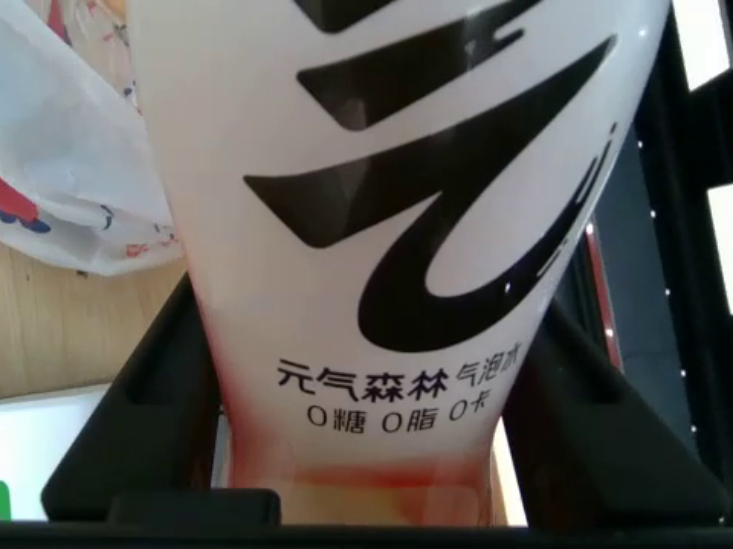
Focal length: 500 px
Prompt: Determine whether the spot at pixel column 217, row 217 is positioned at a distance of less than 0.096m from the camera. Reply YES or NO.
Response: YES

Prompt: distance camera the spot at pixel column 190, row 403
Answer in m.
Response: It's roughly 0.08m from the lens.

Prompt: How much distance separates the camera from the spot at pixel column 371, row 284 (m)?
Response: Estimated at 0.06m.

Prompt: Give me the depth of the spot at pixel column 57, row 407. Answer in m.
Response: Its depth is about 0.11m.

Prompt: what is distance of the spot at pixel column 184, row 424 to the camera
Answer in m.
Response: It's 0.07m away.

